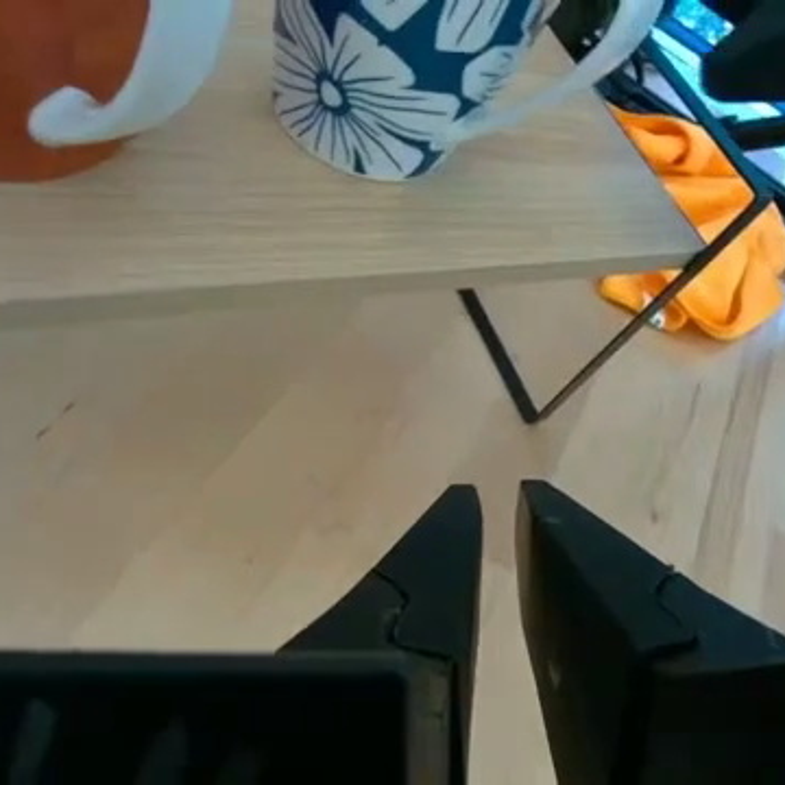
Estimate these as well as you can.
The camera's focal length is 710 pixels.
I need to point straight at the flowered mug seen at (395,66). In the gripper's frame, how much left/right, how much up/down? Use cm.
Move 1.7 cm to the left and 7.5 cm up.
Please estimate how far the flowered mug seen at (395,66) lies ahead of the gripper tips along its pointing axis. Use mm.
Roughly 112 mm.
